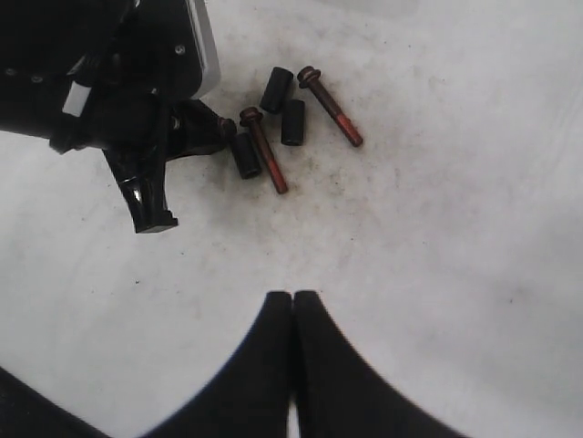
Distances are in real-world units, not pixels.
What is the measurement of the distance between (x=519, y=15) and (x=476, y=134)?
0.092 meters

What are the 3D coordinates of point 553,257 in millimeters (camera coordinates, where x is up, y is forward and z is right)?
(-40, 304, 176)

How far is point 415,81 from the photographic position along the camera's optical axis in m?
0.341

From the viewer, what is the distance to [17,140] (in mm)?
428

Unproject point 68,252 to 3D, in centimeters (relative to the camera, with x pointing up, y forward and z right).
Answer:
(-4.8, 40.2, -20.0)

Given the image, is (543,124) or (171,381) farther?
(171,381)

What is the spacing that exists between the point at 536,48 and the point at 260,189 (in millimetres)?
226

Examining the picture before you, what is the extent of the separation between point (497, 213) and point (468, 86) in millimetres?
95

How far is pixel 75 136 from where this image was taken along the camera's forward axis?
0.763ft

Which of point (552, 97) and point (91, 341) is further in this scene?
point (91, 341)

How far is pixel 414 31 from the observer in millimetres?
345

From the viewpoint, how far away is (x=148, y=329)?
1.228 feet

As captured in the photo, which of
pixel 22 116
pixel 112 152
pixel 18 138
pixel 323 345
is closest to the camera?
pixel 323 345

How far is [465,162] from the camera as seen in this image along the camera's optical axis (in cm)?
32.5

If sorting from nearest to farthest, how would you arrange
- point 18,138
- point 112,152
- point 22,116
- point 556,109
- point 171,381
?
point 22,116 → point 112,152 → point 556,109 → point 171,381 → point 18,138

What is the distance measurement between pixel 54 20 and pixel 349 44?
225 mm

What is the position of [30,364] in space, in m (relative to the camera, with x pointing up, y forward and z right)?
(-0.148, 0.400, -0.233)

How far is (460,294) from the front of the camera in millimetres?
316

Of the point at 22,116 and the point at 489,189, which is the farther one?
the point at 489,189

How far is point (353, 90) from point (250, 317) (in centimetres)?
19.5

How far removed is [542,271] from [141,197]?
0.880 ft

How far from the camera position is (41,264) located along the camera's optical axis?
0.407 meters

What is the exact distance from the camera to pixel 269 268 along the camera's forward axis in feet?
1.160
